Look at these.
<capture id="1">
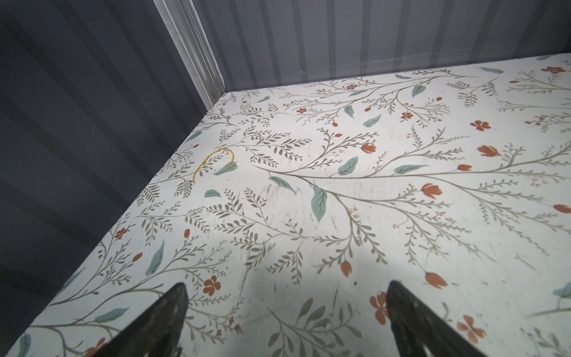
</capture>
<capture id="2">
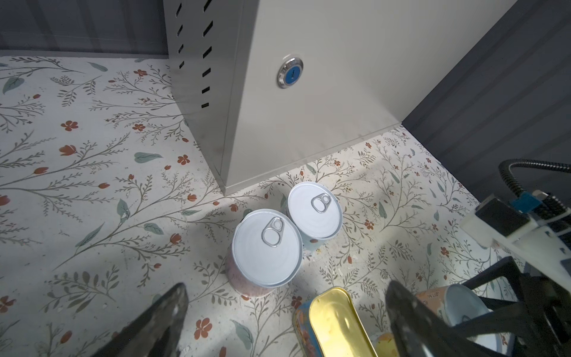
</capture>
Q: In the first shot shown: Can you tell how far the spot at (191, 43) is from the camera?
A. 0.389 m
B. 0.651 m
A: A
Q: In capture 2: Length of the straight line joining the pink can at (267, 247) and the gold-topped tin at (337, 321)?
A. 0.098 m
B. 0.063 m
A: A
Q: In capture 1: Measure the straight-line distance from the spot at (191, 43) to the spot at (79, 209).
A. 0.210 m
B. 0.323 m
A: B
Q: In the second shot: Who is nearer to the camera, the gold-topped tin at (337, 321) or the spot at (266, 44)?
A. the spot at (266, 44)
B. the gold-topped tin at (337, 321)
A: A
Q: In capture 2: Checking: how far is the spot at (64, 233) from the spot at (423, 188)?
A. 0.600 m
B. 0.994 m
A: A
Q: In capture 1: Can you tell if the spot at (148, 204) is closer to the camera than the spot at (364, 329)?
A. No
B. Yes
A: A
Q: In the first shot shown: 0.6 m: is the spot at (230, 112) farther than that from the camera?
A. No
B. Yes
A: A
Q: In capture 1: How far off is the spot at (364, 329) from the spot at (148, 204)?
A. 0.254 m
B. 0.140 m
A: A
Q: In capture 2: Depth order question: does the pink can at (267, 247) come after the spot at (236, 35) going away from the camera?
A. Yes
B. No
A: A
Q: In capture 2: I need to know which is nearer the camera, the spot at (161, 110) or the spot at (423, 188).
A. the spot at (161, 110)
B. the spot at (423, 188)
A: A
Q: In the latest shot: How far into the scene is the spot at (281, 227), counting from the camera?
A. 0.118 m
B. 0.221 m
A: B
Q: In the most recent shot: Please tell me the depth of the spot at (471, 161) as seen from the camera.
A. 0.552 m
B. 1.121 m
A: A
